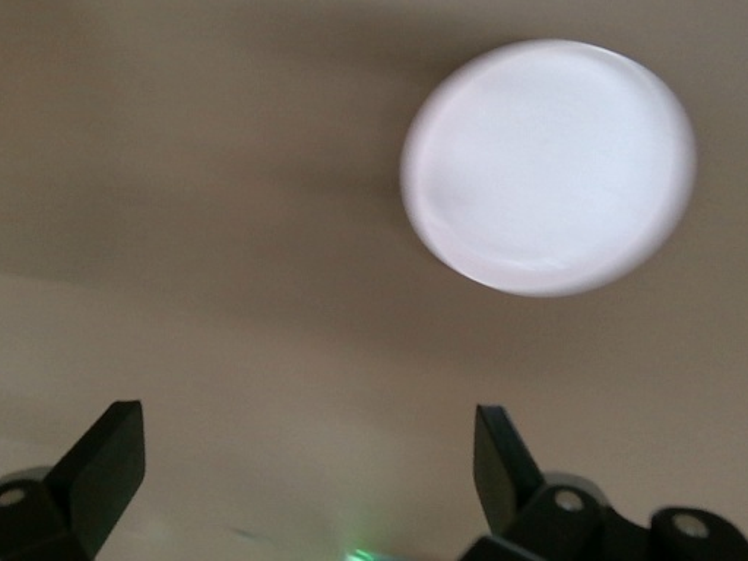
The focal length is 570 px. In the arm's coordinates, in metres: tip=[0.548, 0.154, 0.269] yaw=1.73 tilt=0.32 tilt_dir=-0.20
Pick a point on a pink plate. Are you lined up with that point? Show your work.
Pink plate: pixel (548, 167)
Spot straight below the gripper: (374, 143)
Error right in the picture ≈ 0.126 m
Error up in the picture ≈ -0.014 m
Picture right, in the arm's axes = (cos(yaw), sin(yaw)) = (cos(1.73), sin(1.73)) = (-0.159, 0.987)
Picture up, in the arm's axes = (-sin(yaw), cos(yaw)) = (-0.987, -0.159)
Move = error right × picture right + error up × picture up = 0.126 × (-0.159, 0.987) + (-0.014) × (-0.987, -0.159) = (-0.006, 0.127) m
Goal = tip + move = (0.548, 0.154) + (-0.006, 0.127) = (0.542, 0.281) m
Length of the move = √((-0.006)² + 0.127²) = 0.127 m
Lined up (within 0.02 m)? 0.127 ≥ 0.02, so no
